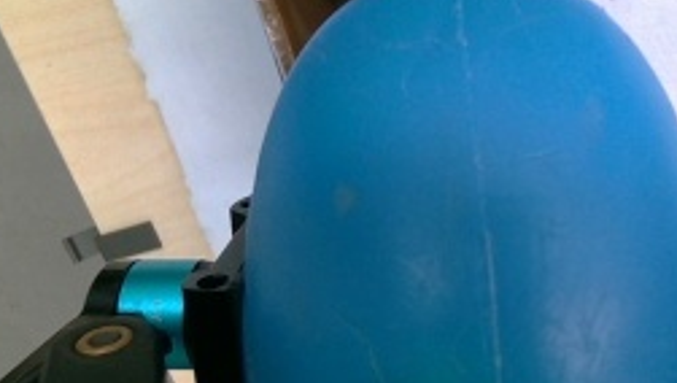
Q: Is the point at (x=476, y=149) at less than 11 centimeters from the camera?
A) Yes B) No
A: A)
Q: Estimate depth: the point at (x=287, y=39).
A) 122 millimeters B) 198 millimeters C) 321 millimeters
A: B)
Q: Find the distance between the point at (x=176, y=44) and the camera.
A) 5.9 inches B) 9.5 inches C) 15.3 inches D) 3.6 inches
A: C)
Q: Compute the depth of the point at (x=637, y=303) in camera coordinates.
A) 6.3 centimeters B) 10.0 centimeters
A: A)
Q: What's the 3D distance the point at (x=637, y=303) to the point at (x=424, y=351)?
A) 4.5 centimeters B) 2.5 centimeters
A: B)
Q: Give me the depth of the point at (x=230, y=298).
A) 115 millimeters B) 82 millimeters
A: B)
